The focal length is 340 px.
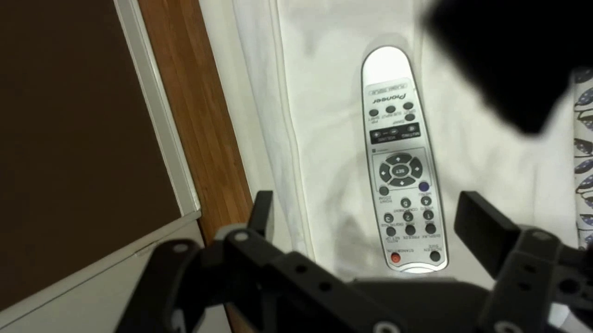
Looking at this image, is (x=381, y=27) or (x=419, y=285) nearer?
(x=419, y=285)

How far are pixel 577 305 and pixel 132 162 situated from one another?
1.620 meters

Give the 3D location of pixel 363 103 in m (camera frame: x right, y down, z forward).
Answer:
(0.048, -0.048, 0.252)

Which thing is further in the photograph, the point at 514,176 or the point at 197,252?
the point at 514,176

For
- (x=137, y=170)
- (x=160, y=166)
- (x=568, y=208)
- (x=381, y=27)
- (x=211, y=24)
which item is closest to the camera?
(x=381, y=27)

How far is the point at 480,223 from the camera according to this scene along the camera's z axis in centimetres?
13.8

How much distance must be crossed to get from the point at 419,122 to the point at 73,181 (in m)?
1.419

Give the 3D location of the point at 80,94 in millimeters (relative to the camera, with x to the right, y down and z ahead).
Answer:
(-832, -282, 1296)

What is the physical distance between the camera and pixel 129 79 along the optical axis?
146.5cm

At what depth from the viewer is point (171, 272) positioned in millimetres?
96

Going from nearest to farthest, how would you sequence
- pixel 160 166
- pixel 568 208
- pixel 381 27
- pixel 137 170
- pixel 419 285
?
1. pixel 419 285
2. pixel 381 27
3. pixel 568 208
4. pixel 137 170
5. pixel 160 166

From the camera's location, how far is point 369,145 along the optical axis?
9.99 inches

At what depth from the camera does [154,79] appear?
1549 mm

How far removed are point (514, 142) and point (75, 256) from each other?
4.970ft

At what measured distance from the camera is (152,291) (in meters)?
0.089

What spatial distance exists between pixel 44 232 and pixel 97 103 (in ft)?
1.709

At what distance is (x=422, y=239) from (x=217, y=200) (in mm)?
1561

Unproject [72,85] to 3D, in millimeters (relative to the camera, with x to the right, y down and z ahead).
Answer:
(-846, -309, 1270)

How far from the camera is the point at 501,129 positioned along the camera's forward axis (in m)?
0.263

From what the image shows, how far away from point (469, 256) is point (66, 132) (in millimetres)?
1417

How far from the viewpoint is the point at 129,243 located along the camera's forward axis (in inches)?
59.15

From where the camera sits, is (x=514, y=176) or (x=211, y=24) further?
(x=211, y=24)

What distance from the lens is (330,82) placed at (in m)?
0.272
